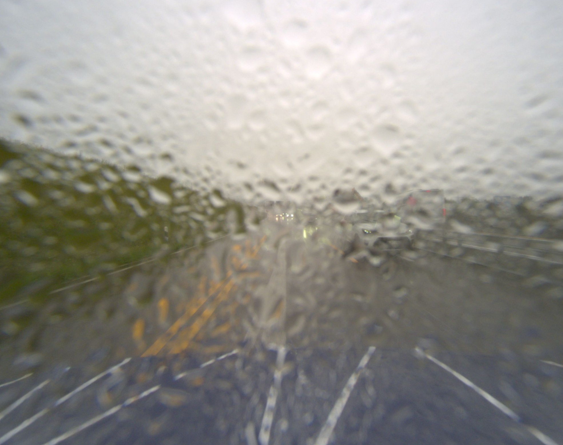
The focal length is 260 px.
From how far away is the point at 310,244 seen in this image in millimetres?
13413

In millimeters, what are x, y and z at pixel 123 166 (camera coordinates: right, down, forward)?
(-16870, -6004, 28023)

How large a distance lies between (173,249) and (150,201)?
12774mm

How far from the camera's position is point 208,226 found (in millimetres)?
28427

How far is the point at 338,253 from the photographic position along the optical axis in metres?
10.1

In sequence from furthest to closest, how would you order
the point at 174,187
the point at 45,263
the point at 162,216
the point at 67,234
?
the point at 174,187, the point at 162,216, the point at 67,234, the point at 45,263

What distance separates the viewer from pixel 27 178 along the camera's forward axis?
13.8 meters

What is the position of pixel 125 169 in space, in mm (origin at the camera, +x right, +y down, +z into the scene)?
(-17144, -5876, 28939)

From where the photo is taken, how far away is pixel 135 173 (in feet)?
101

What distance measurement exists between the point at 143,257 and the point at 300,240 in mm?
8308

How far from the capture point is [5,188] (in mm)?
11711

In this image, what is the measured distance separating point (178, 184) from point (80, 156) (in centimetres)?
2023

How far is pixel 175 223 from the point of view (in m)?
22.4

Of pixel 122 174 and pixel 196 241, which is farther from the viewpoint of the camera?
pixel 122 174

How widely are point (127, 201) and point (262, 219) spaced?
4258 cm

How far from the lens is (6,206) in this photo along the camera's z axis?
420 inches

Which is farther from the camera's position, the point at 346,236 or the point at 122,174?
the point at 122,174

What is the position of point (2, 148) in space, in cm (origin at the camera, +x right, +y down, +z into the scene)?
(-1579, -419, 1490)

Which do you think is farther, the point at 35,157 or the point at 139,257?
the point at 35,157

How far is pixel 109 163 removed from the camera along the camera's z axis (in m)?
26.3

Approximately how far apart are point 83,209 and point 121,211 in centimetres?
289

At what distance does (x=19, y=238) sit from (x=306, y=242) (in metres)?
11.7

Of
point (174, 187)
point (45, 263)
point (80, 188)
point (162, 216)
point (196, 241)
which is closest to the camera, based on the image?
point (45, 263)
